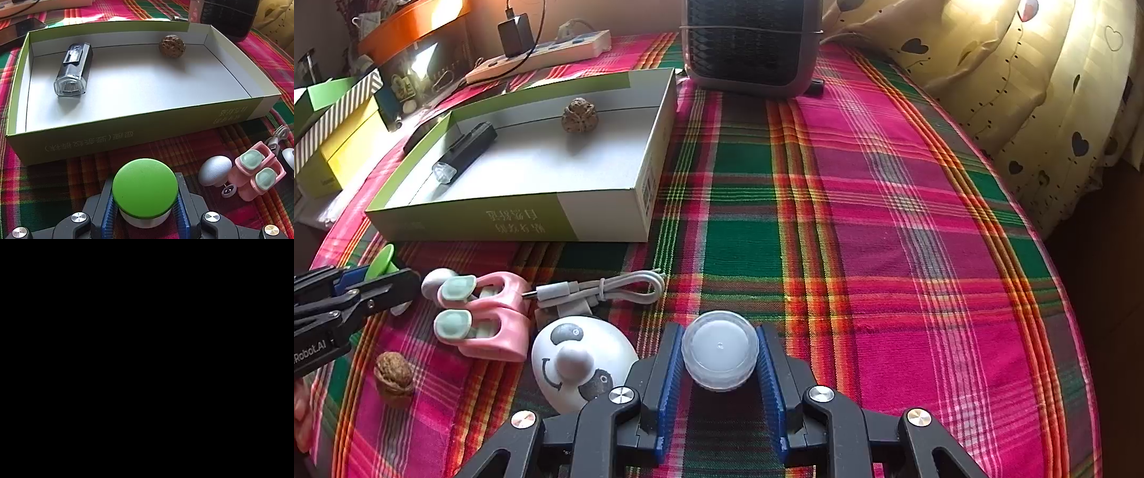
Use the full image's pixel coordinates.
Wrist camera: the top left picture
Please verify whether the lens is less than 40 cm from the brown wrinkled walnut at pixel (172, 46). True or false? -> true
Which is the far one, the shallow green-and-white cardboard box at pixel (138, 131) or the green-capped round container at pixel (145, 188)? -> The shallow green-and-white cardboard box is the farther one.
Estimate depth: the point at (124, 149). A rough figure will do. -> The depth is 0.14 m.
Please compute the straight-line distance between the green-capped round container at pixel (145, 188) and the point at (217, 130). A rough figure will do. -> Approximately 0.10 m.
